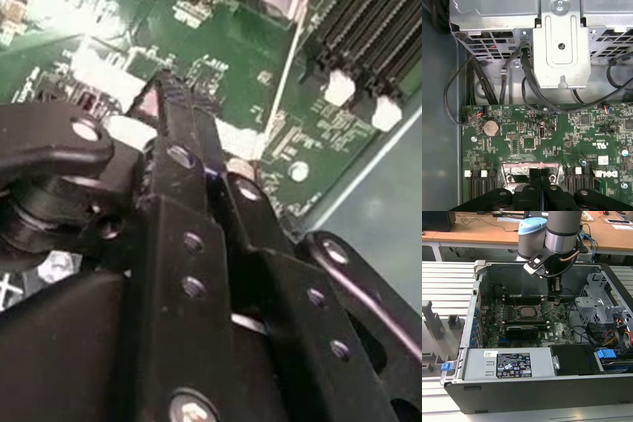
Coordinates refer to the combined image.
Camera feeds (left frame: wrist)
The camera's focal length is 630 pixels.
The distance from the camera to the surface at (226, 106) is 23.2 centimeters.
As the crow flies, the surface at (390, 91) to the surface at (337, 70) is 2.1 centimeters.
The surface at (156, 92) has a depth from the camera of 15.2 centimeters.
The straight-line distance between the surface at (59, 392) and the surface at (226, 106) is 17.6 centimeters.
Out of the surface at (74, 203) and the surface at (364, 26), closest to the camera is the surface at (74, 203).
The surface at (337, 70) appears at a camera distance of 21.5 centimeters.
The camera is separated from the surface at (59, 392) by 6.6 centimeters.
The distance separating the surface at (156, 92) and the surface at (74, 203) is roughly 5.4 centimeters.
